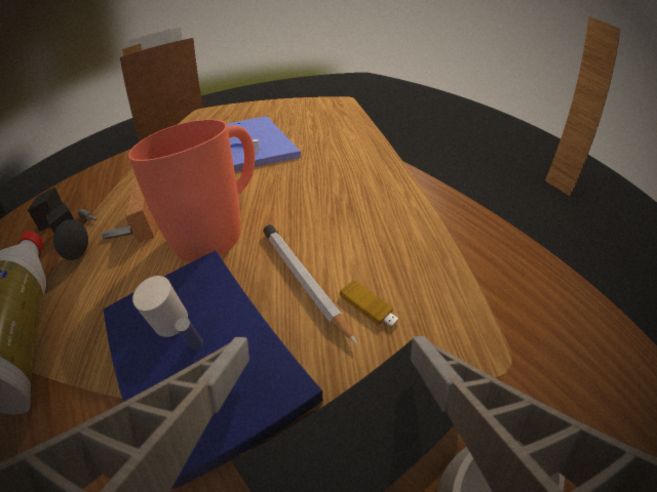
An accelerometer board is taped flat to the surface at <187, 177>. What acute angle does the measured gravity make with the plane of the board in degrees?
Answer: 1
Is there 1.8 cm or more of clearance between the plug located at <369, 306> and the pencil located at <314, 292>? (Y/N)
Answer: N
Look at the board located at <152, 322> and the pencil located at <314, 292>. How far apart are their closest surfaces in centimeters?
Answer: 3.2
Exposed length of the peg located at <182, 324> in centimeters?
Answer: 2.0
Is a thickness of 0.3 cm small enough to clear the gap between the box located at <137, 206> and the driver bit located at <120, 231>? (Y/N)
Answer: Y
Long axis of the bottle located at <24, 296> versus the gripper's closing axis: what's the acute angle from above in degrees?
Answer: 60
